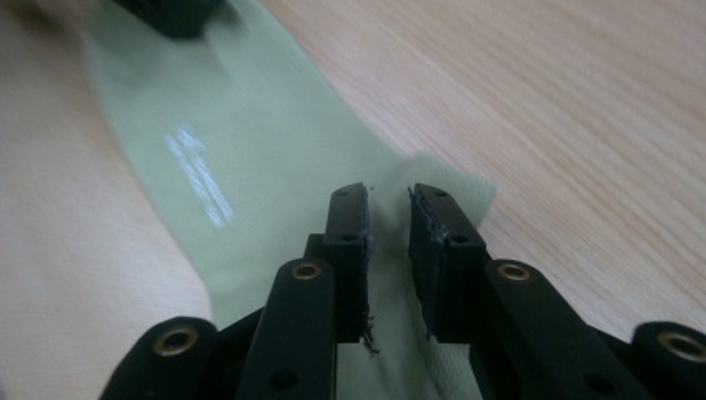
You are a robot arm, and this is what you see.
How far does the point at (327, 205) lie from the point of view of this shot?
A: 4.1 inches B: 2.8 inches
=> A: 4.1 inches
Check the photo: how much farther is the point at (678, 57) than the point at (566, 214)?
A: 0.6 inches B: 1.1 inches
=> B: 1.1 inches
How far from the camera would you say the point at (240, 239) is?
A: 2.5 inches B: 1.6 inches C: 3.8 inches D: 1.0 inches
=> C: 3.8 inches
